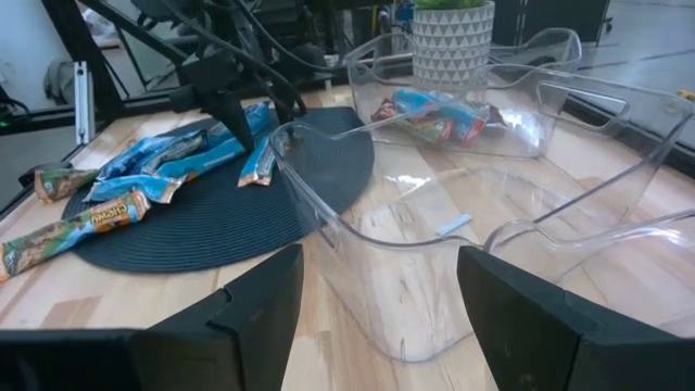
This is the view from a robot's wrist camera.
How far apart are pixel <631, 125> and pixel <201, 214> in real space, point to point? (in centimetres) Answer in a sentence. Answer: They're about 49.7cm apart.
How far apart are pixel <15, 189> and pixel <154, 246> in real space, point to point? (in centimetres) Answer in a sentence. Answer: They're about 29.2cm apart.
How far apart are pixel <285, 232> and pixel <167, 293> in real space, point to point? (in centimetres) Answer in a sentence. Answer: They're about 10.9cm apart.
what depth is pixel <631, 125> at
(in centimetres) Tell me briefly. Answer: About 40.5cm from the camera.
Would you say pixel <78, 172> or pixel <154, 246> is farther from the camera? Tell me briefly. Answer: Probably pixel <78, 172>.
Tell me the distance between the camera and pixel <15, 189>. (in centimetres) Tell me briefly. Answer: Depth: 46.1cm.
